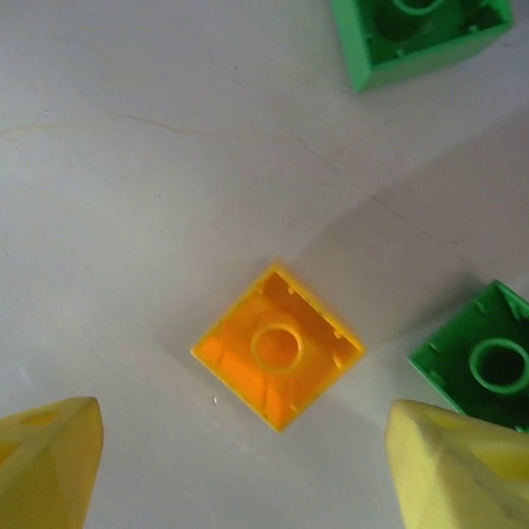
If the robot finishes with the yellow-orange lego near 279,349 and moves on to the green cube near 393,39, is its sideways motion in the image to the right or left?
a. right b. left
a.
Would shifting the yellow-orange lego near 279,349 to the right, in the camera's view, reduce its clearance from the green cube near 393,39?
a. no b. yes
b.
